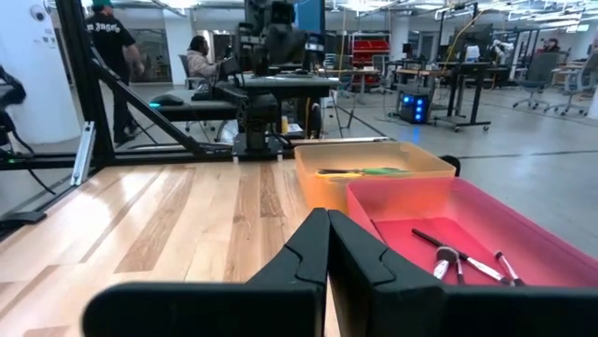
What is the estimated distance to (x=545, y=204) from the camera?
2261mm

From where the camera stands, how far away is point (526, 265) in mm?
353

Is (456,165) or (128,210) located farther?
(456,165)

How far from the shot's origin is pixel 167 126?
0.708 metres

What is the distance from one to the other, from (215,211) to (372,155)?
36.4cm

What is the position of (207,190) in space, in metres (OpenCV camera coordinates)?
(-0.176, 0.040, 0.582)

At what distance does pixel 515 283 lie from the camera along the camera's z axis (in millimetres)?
340

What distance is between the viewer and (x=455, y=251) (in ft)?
1.220

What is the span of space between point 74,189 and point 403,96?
16.227 ft

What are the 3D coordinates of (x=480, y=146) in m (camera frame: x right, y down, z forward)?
(2.193, -0.281, 3.633)

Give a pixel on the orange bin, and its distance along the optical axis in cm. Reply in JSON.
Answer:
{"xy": [375, 156], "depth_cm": 67.9}

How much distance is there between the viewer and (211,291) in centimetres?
3.5

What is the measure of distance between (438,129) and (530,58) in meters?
2.473

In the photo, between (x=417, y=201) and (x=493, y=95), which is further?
(x=493, y=95)

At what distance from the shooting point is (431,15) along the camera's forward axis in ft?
16.081

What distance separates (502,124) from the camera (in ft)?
15.219

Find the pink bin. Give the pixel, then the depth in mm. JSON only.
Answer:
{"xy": [439, 201], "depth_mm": 479}

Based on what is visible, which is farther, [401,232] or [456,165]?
[456,165]

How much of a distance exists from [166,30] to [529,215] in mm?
5004
